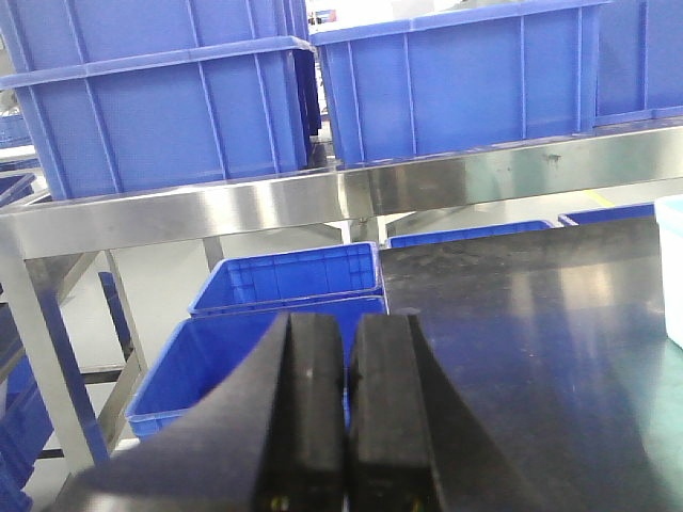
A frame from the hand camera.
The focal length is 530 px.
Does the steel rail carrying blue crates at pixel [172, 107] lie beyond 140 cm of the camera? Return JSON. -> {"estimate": false}
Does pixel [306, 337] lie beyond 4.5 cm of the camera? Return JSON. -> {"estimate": true}
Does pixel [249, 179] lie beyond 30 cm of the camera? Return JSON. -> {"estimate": true}
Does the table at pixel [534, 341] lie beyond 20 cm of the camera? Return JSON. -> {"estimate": true}
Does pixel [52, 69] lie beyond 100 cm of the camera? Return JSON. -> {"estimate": false}
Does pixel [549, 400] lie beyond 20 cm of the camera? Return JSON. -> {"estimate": true}
